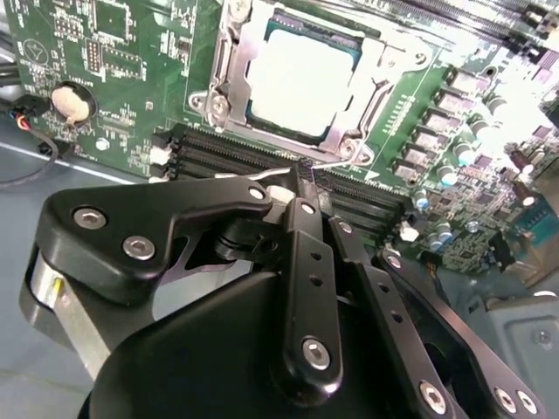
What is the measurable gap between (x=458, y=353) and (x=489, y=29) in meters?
0.128

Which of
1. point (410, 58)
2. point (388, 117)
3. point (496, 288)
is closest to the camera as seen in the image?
point (410, 58)

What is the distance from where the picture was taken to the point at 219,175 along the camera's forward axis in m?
0.204

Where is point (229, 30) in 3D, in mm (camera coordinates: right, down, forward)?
(-21, -78, 151)

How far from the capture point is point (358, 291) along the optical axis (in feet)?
0.304

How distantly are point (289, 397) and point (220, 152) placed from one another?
0.505ft

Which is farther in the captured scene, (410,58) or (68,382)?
(410,58)

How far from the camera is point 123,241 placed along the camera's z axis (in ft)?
0.240

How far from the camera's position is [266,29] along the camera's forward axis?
147 millimetres

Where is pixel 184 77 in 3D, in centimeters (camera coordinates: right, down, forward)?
(-4.7, -6.5, 17.2)

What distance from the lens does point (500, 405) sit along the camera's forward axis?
0.244ft

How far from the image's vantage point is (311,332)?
67 mm

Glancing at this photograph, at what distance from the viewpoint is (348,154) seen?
7.26 inches

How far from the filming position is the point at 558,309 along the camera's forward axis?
0.173m

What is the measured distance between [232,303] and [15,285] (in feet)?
0.432

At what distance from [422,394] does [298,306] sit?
0.091ft

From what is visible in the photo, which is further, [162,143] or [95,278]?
[162,143]

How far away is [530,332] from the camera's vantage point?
0.554 feet

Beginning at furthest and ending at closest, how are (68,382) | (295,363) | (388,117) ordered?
(388,117)
(68,382)
(295,363)

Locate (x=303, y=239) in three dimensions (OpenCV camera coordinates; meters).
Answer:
(0.007, 0.009, 0.097)

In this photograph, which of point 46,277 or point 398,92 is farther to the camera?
point 398,92

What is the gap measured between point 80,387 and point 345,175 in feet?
0.522
